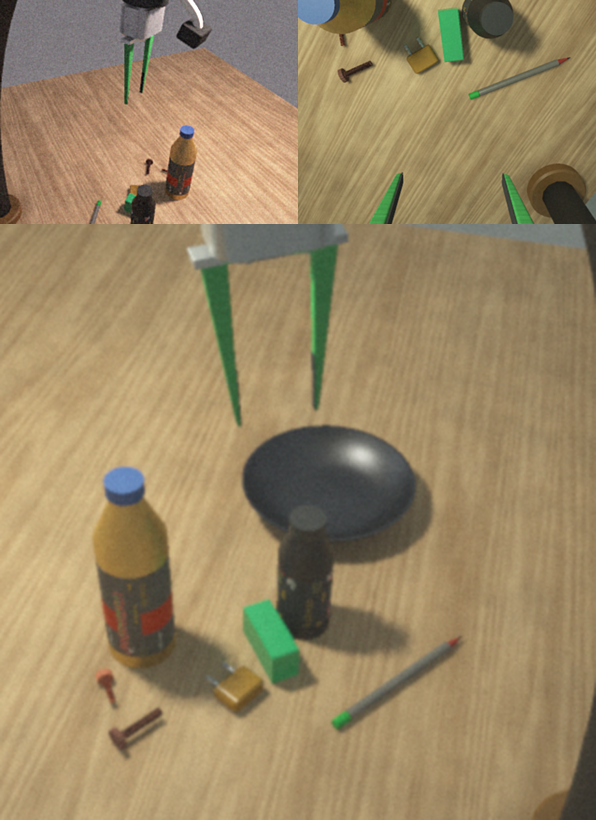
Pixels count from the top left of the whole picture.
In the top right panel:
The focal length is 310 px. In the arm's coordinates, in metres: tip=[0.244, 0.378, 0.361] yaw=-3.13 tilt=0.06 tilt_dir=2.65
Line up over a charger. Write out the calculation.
Charger: pixel (422, 57)
Spot straight below the gripper: (443, 58)
Offset right in the picture: about -0.029 m
Offset up in the picture: about 0.003 m
Picture right, in the arm's axes = (cos(yaw), sin(yaw)) = (cos(-3.13), sin(-3.13)) = (-1.000, -0.012)
Picture up, in the arm's axes = (-sin(yaw), cos(yaw)) = (0.012, -1.000)
Move = offset right * picture right + offset up * picture up = -0.029 * (-1.000, -0.012) + 0.003 * (0.012, -1.000) = (0.029, -0.003) m
New position = tip + move = (0.244, 0.378) + (0.029, -0.003) = (0.273, 0.375) m
Distance to move = sqrt(0.029^2 + (-0.003)^2) = 0.029 m
Lined up before the move (within 0.02 m)? 0.029 >= 0.02, so no
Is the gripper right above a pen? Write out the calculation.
Pen: pixel (517, 78)
Spot straight below the gripper: (443, 58)
Offset right in the picture: about 0.102 m
Offset up in the picture: about -0.026 m
Picture right, in the arm's axes = (cos(yaw), sin(yaw)) = (cos(-3.13), sin(-3.13)) = (-1.000, -0.012)
Picture up, in the arm's axes = (-sin(yaw), cos(yaw)) = (0.012, -1.000)
Move = offset right * picture right + offset up * picture up = 0.102 * (-1.000, -0.012) + (-0.026) * (0.012, -1.000) = (-0.102, 0.025) m
New position = tip + move = (0.244, 0.378) + (-0.102, 0.025) = (0.142, 0.403) m
Distance to move = sqrt((-0.102)^2 + 0.025^2) = 0.105 m
Lined up (within 0.02 m)? 0.105 >= 0.02, so no
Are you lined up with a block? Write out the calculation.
Block: pixel (450, 34)
Spot straight below the gripper: (443, 58)
Offset right in the picture: about 0.007 m
Offset up in the picture: about 0.036 m
Picture right, in the arm's axes = (cos(yaw), sin(yaw)) = (cos(-3.13), sin(-3.13)) = (-1.000, -0.012)
Picture up, in the arm's axes = (-sin(yaw), cos(yaw)) = (0.012, -1.000)
Move = offset right * picture right + offset up * picture up = 0.007 * (-1.000, -0.012) + 0.036 * (0.012, -1.000) = (-0.007, -0.036) m
New position = tip + move = (0.244, 0.378) + (-0.007, -0.036) = (0.237, 0.342) m
Distance to move = sqrt((-0.007)^2 + (-0.036)^2) = 0.037 m
Lined up (within 0.02 m)? 0.037 >= 0.02, so no
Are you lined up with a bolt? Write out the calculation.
Bolt: pixel (352, 71)
Spot straight below the gripper: (443, 58)
Offset right in the picture: about -0.120 m
Offset up in the picture: about -0.017 m
Picture right, in the arm's axes = (cos(yaw), sin(yaw)) = (cos(-3.13), sin(-3.13)) = (-1.000, -0.012)
Picture up, in the arm's axes = (-sin(yaw), cos(yaw)) = (0.012, -1.000)
Move = offset right * picture right + offset up * picture up = -0.120 * (-1.000, -0.012) + (-0.017) * (0.012, -1.000) = (0.120, 0.018) m
New position = tip + move = (0.244, 0.378) + (0.120, 0.018) = (0.364, 0.396) m
Distance to move = sqrt(0.120^2 + 0.018^2) = 0.121 m
Lined up (within 0.02 m)? 0.121 >= 0.02, so no
